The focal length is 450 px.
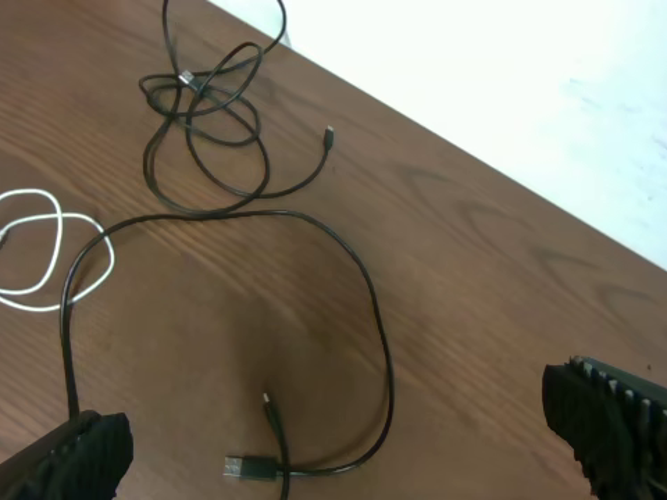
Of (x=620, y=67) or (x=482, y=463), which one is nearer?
(x=482, y=463)

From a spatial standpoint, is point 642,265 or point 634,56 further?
point 642,265

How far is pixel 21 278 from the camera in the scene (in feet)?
1.223

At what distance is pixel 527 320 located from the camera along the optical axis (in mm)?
496

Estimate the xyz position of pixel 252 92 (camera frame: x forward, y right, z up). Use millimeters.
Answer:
(560, -100, 195)

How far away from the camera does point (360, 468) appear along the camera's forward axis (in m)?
0.370

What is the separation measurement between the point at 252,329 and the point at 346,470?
0.142m

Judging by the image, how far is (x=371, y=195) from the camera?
1.728 feet

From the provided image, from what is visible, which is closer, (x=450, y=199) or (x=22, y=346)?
(x=22, y=346)

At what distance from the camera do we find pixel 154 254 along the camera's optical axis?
0.416 metres

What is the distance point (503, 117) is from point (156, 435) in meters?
0.513

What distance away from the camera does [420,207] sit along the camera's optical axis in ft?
1.765

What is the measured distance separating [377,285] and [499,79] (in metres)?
0.290

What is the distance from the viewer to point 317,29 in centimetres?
58.9

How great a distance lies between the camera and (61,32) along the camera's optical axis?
0.524 meters

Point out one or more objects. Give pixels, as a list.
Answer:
- white cable (17, 250)
- black cable (210, 103)

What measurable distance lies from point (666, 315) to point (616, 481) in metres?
0.607

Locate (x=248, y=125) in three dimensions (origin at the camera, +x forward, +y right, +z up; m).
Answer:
(0.527, -0.099, 0.145)
